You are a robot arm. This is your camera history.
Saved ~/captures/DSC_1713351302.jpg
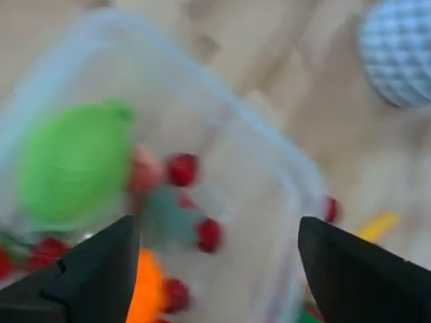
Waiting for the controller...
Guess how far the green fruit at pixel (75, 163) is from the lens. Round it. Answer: 0.16 m.
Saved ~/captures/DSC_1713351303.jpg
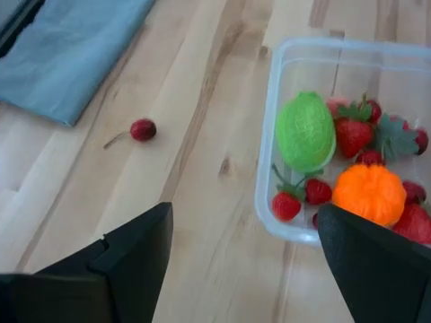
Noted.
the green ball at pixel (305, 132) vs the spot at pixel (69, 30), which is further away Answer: The spot at pixel (69, 30).
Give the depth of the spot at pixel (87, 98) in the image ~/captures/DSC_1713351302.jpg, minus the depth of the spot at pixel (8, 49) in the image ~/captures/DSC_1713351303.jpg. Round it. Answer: -0.12 m.
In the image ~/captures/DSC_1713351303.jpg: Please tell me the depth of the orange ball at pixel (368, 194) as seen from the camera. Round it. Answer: 0.21 m.
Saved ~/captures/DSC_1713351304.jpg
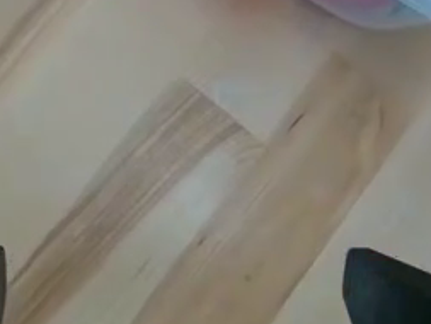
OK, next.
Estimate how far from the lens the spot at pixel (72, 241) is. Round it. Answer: 0.20 m.
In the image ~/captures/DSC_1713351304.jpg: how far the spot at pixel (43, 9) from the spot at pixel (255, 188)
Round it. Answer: 0.11 m.
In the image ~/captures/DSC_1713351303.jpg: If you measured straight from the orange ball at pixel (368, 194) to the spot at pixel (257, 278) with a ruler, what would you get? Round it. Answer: 0.11 m.
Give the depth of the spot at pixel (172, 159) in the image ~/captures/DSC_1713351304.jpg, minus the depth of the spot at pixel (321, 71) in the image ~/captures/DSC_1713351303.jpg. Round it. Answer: -0.10 m.
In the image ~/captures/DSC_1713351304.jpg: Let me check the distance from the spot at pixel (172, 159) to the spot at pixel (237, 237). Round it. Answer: 0.04 m.
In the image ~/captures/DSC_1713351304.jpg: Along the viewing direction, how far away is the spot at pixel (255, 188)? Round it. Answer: 0.22 m.
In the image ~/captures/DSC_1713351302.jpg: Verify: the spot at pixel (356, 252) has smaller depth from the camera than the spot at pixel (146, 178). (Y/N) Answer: Y.
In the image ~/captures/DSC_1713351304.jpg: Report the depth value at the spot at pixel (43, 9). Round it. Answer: 0.20 m.
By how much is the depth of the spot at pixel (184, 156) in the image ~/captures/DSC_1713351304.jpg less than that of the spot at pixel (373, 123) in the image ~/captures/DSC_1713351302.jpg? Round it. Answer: 0.18 m.
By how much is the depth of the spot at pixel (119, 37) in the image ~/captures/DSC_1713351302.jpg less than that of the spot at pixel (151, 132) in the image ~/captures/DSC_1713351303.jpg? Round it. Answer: 0.04 m.
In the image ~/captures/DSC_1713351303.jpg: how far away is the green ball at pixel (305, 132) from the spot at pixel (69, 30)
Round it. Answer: 0.30 m.
